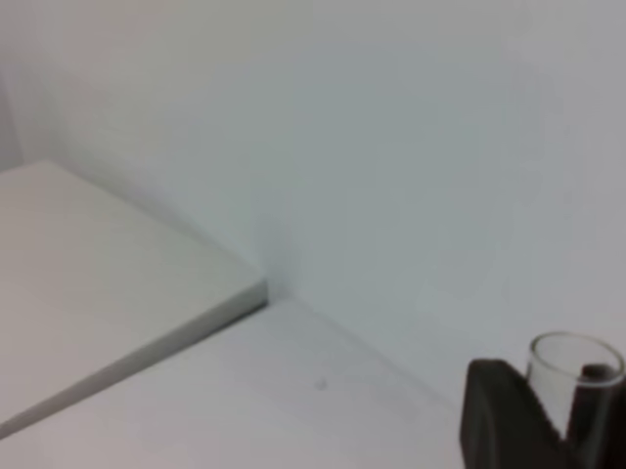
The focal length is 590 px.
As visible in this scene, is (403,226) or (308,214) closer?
(403,226)

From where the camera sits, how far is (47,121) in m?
1.09

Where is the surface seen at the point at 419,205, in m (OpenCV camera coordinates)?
(0.101, -0.040, 0.513)

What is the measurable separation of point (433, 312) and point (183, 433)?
0.825 ft

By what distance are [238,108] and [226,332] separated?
24.8 centimetres

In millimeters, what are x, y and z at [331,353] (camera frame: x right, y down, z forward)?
(30, 106, 622)

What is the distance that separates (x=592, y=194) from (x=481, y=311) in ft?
0.47

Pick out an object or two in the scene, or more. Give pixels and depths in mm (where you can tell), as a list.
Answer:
- white wall [440,147]: 474 mm
- clear test tube [562,375]

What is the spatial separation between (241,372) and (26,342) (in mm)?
237

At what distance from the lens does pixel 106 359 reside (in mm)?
627

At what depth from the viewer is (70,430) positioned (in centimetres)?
54.1

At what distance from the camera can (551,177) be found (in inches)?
16.33

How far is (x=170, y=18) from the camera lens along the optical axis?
2.261 feet

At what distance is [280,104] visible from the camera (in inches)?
23.67

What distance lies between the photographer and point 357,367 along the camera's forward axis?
23.71 inches

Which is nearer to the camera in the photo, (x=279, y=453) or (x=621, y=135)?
(x=621, y=135)

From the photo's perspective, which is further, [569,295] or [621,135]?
[569,295]

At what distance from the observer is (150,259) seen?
0.79 metres
